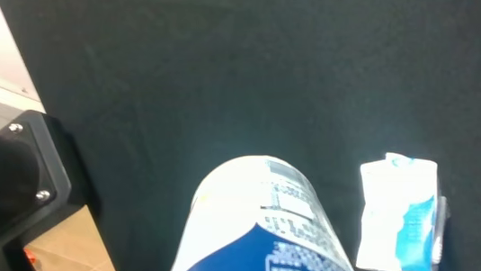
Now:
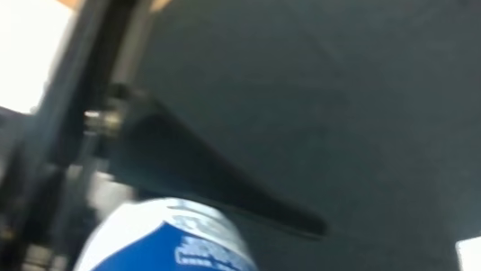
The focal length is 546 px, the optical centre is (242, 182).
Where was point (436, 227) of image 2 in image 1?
[342, 156]
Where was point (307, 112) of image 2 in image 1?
[222, 36]
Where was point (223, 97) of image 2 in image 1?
[134, 14]
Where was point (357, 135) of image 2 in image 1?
[271, 62]
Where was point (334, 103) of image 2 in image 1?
[250, 26]
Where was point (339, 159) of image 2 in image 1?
[252, 86]
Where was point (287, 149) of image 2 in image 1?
[200, 74]
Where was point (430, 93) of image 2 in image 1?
[344, 21]
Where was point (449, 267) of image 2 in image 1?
[352, 195]
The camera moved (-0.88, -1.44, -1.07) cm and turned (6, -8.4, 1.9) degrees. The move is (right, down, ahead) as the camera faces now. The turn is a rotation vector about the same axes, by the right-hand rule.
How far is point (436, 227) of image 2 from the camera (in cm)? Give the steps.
Match in image 1: (342, 156)
Lens distortion: small
Corrected for the turn = (342, 156) rotated by (-6, 8.4, -1.9) degrees = (428, 209)
Disparity in y = 209 − 227 = -18 px
Pixels from centre = 209 − 182 = 27 px
Depth = (focal length × move down − pixels from centre × move ahead) / disparity = (546 × (-1.44) − 27 × (-1.07)) / (-18) = (-786.24 − (-28.89)) / (-18) = -757.35 / (-18) = 42.1 cm
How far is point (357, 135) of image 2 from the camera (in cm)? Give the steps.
Match in image 1: (271, 62)
Lens distortion: small
Corrected for the turn = (271, 62) rotated by (-6, 8.4, -1.9) degrees = (348, 117)
Disparity in y = 117 − 135 = -18 px
Pixels from centre = 117 − 182 = -65 px
Depth = (focal length × move down − pixels from centre × move ahead) / disparity = (546 × (-1.44) − (-65) × (-1.07)) / (-18) = (-786.24 − 69.55) / (-18) = -855.79 / (-18) = 47.5 cm
